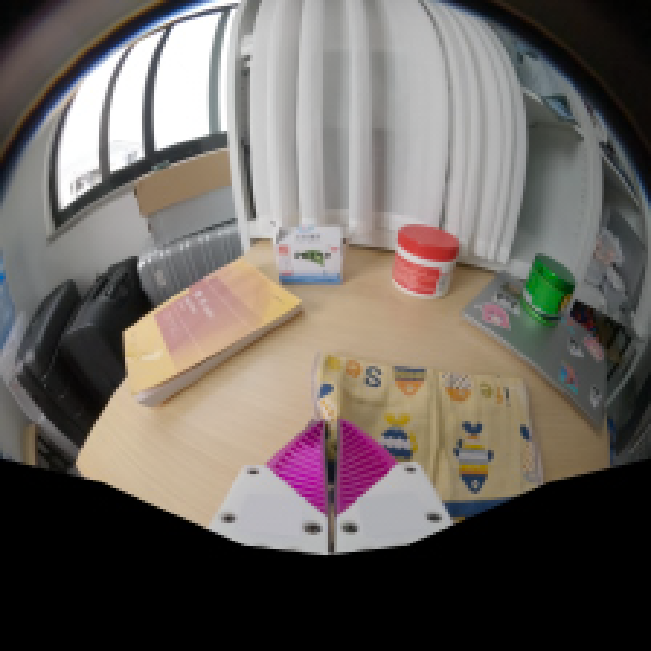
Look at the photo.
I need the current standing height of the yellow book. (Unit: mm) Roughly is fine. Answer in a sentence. In this pose, the height of the yellow book is 29mm.
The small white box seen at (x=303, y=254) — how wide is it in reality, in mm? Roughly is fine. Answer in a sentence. Measured across, the small white box seen at (x=303, y=254) comes to 97mm.
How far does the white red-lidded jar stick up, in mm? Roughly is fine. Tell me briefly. The white red-lidded jar rises 90mm from the work surface.
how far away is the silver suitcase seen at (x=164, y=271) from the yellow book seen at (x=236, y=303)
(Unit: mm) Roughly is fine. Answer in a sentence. The yellow book seen at (x=236, y=303) and the silver suitcase seen at (x=164, y=271) sit about 511mm from each other.
